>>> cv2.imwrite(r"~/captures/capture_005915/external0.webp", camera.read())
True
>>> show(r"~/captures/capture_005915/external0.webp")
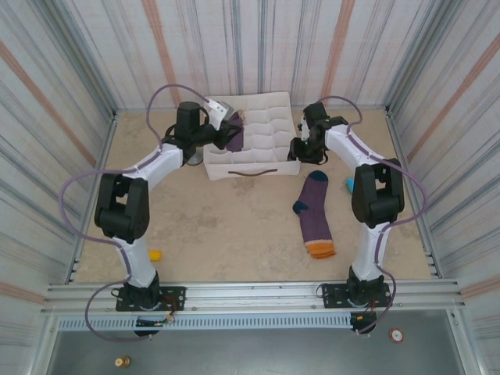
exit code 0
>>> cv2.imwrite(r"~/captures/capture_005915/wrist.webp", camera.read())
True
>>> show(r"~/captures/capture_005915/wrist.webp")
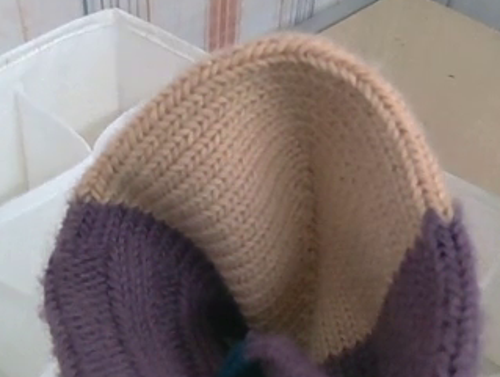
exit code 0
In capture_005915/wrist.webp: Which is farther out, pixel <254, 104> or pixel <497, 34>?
Pixel <497, 34> is more distant.
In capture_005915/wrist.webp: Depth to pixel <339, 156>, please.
That's 0.072 m.
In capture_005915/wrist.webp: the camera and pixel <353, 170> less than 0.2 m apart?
Yes.
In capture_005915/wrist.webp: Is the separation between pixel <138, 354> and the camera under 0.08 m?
Yes.
